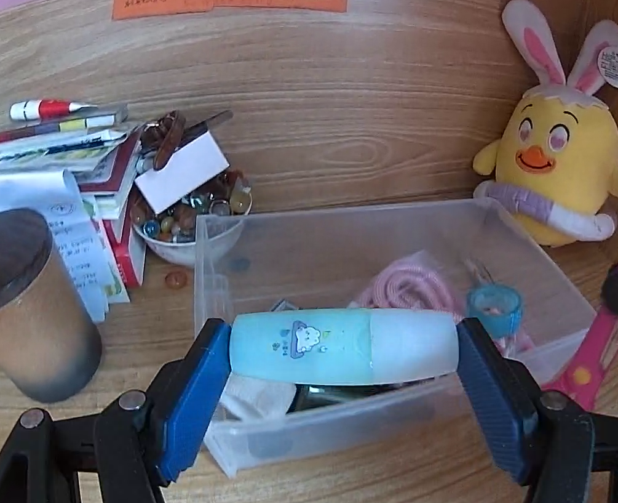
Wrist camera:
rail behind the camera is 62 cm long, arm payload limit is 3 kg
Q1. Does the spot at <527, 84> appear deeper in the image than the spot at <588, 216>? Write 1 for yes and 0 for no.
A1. 1

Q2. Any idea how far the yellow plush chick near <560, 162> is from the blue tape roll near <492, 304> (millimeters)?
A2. 192 mm

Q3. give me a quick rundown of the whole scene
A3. A wooden desktop with an open clear plastic bin in the middle, and a gripper in front of it with a light blue and white rounded item between its jaws. On the left there's a stack of books and papers, a bowl of beads and a dark-topped brown cylinder. A yellow plush chick with bunny ears sits at the back right.

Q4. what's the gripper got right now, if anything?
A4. It's holding a light blue and white rounded item with a small cartoon print on it.

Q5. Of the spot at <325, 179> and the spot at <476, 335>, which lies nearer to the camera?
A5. The spot at <476, 335>

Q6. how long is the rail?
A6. 62 cm

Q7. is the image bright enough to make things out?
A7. Yes, bright enough.

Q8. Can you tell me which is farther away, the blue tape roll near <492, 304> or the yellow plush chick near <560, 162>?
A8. The yellow plush chick

